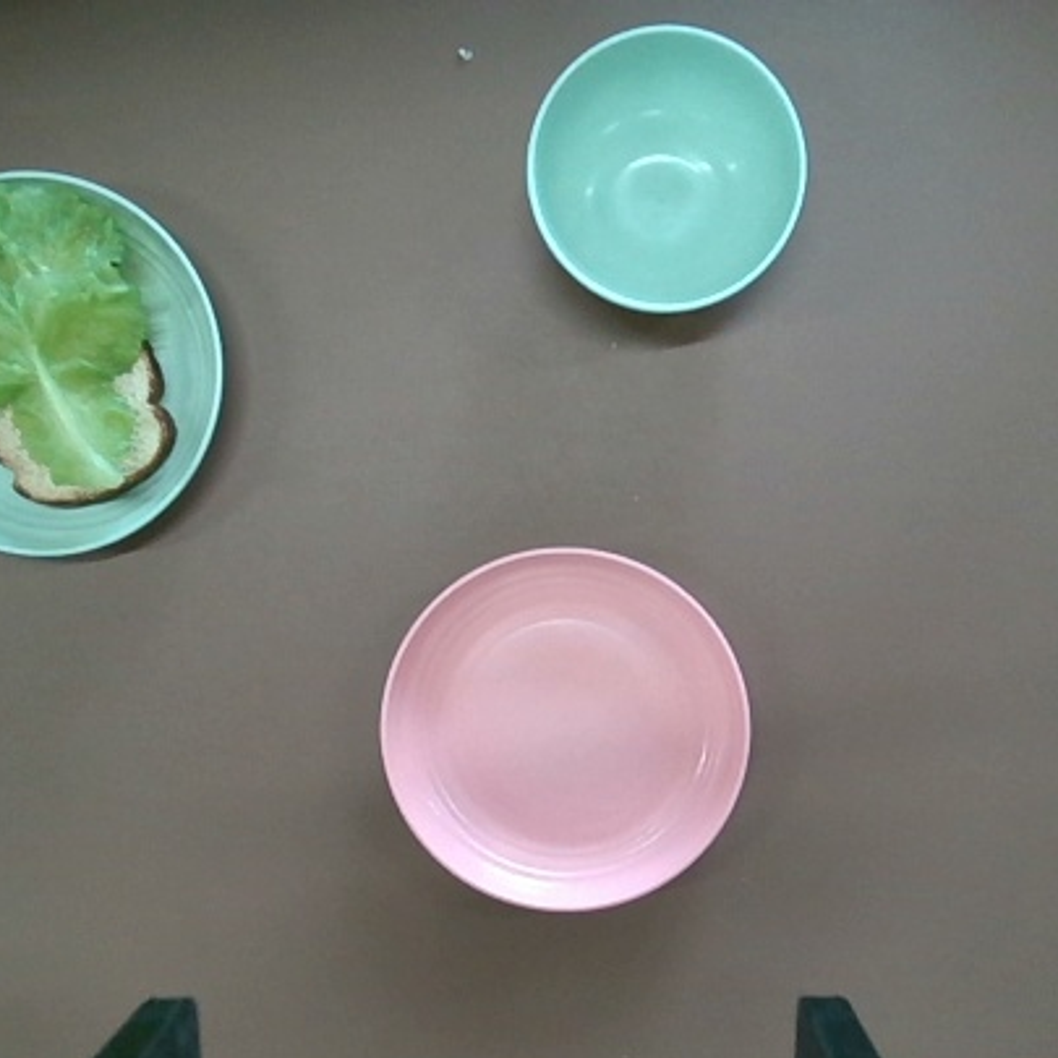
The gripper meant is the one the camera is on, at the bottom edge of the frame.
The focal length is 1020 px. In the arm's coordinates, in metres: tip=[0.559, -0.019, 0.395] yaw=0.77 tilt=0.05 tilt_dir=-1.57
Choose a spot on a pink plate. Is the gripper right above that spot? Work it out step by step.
Pink plate: pixel (565, 704)
Where the gripper would land: (570, 662)
Offset right in the picture ≈ -0.002 m
Offset up in the picture ≈ -0.023 m
Picture right, in the arm's axes = (cos(yaw), sin(yaw)) = (cos(0.77), sin(0.77)) = (0.718, 0.696)
Picture up, in the arm's axes = (-sin(yaw), cos(yaw)) = (-0.696, 0.718)
Move = offset right × picture right + offset up × picture up = -0.002 × (0.718, 0.696) + (-0.023) × (-0.696, 0.718) = (0.015, -0.018) m
New position = tip + move = (0.559, -0.019) + (0.015, -0.018) = (0.574, -0.037) m
Distance to move = √(0.015² + (-0.018)²) = 0.023 m
Lined up (within 0.02 m)? 0.023 ≥ 0.02, so no
